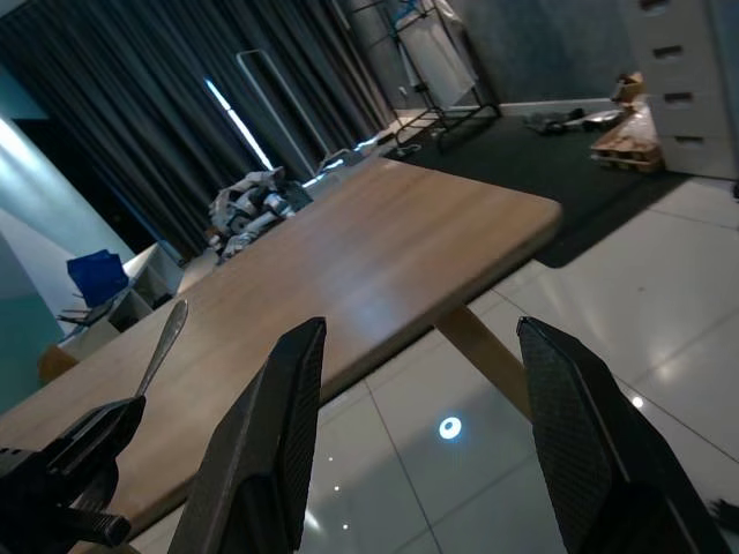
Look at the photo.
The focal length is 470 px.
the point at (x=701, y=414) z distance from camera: 81.7 cm
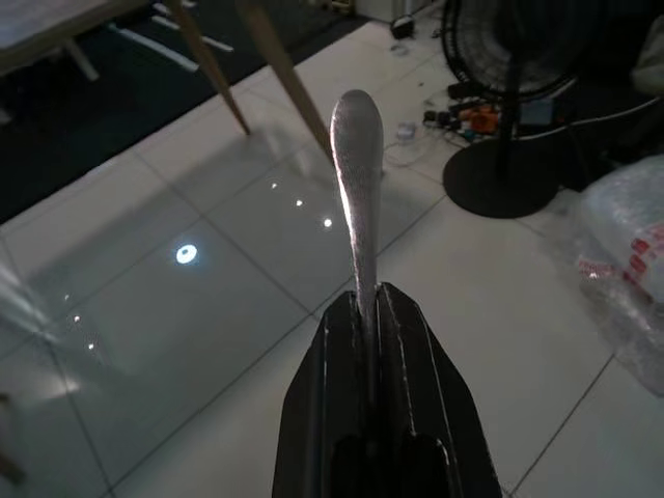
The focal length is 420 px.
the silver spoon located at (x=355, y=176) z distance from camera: 10.6 cm
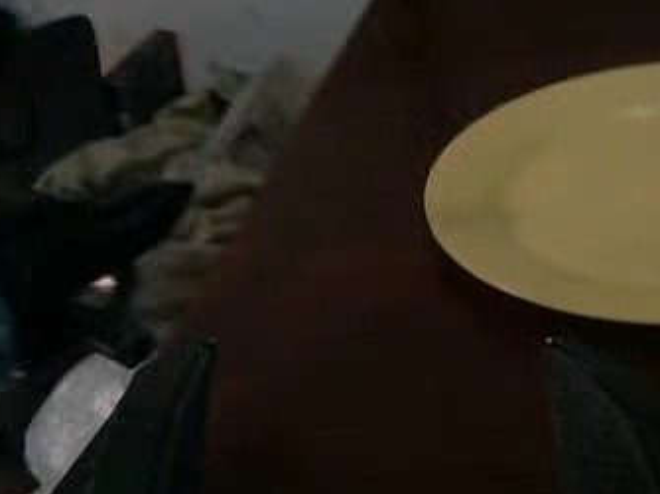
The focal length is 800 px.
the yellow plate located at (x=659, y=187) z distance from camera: 36.4 cm
